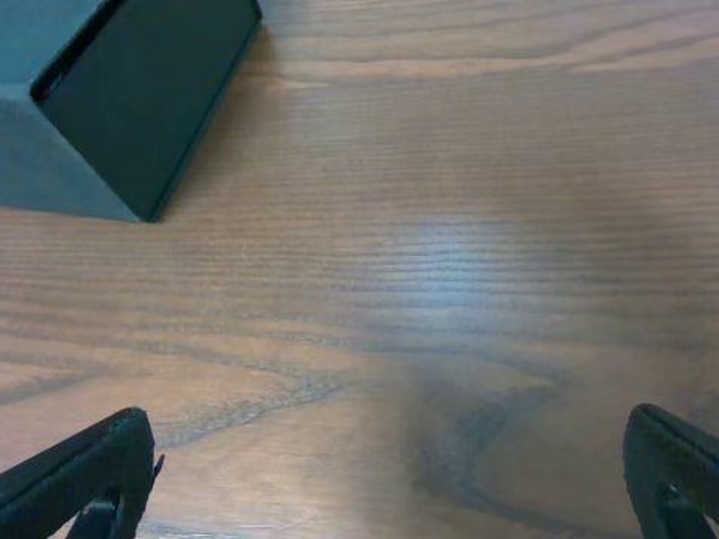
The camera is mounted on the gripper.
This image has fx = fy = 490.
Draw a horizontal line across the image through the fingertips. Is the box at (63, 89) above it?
yes

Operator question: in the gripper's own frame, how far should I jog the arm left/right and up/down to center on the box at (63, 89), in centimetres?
left 12.9cm, up 5.6cm

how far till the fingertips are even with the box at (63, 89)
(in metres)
0.134m

